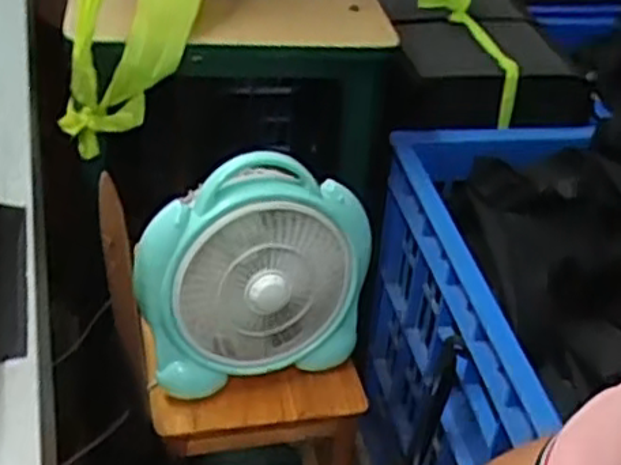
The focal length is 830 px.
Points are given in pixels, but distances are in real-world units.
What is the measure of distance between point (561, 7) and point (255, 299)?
0.98 meters

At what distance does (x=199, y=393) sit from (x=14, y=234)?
341mm

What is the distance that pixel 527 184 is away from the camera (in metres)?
0.88

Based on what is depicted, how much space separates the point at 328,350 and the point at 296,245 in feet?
0.48

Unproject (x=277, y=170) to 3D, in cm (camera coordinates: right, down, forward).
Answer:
(-3.2, -6.0, 79.7)

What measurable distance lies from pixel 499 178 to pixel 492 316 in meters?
0.19

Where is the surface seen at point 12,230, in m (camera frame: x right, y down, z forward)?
(-0.201, -0.001, 0.566)

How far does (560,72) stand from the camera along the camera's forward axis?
1100 millimetres

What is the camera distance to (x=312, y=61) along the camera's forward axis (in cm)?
83.9

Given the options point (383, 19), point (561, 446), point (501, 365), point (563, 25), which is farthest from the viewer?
point (563, 25)

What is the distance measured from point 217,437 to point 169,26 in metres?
0.41

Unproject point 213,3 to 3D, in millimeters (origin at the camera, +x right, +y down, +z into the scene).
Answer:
(-105, -248, 899)

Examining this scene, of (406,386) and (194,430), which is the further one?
(406,386)

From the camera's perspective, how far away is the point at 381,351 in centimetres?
113.3

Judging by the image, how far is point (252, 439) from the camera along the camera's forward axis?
2.819 feet

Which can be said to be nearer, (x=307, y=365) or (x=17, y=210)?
(x=17, y=210)

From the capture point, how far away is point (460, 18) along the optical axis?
44.93 inches

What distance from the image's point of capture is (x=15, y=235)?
56.3 cm

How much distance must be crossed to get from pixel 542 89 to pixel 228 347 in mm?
560

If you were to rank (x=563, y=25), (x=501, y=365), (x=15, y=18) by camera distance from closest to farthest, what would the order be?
(x=501, y=365) < (x=15, y=18) < (x=563, y=25)

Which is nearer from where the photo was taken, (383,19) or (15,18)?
(15,18)

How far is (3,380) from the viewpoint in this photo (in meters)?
0.47

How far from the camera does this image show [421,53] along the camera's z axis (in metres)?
1.01
